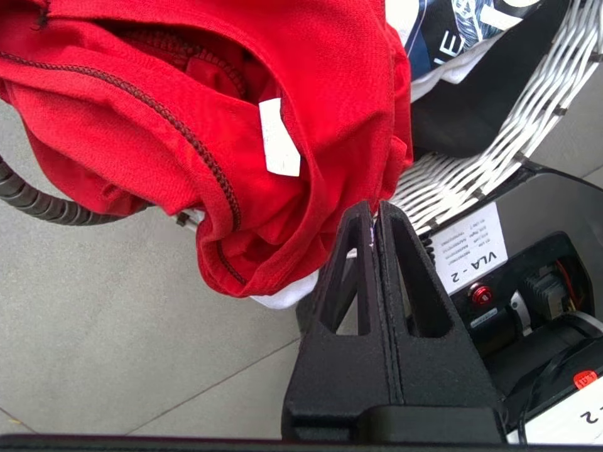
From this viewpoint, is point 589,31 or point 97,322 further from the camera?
point 97,322

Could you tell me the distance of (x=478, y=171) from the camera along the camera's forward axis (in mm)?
323

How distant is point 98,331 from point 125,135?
1.931 feet

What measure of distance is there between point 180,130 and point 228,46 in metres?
0.043

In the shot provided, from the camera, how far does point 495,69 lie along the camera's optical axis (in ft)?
0.994

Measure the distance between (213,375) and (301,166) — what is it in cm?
68.1

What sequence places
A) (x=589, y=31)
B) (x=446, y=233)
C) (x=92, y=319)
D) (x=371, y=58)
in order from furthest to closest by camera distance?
(x=92, y=319) → (x=446, y=233) → (x=589, y=31) → (x=371, y=58)

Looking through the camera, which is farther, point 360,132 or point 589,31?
point 589,31

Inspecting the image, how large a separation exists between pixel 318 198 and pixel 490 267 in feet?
1.253

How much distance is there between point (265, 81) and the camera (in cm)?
18.0

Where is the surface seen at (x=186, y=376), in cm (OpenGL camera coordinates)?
(-20.7, -27.3, -75.2)

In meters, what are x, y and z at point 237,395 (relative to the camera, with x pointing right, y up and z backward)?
(-0.124, -0.332, -0.806)

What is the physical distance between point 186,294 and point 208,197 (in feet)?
1.778

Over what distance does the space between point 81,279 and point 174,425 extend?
0.356m

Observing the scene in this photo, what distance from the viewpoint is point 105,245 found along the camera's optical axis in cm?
61.4

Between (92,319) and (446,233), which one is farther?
(92,319)

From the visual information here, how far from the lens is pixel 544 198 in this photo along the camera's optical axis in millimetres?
463

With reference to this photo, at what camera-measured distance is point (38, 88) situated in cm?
16.6

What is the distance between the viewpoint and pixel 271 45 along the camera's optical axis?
0.164 metres

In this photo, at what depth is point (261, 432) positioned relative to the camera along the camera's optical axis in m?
0.864

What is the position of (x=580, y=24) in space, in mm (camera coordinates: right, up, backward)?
(208, 151, -289)

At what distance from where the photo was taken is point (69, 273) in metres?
0.617

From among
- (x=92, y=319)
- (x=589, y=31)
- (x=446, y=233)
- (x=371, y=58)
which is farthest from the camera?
(x=92, y=319)
